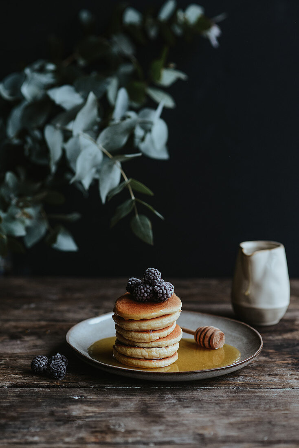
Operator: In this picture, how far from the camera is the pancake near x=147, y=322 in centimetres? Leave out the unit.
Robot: 68.9
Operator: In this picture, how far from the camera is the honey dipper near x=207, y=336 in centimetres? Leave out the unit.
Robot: 75.0
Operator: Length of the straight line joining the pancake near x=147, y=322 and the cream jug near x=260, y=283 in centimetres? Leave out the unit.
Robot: 21.5
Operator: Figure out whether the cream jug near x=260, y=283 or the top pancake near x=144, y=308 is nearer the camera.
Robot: top pancake
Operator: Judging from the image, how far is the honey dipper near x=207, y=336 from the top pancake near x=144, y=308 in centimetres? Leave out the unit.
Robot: 9.7
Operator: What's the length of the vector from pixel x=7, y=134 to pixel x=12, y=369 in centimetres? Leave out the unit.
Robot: 41.7
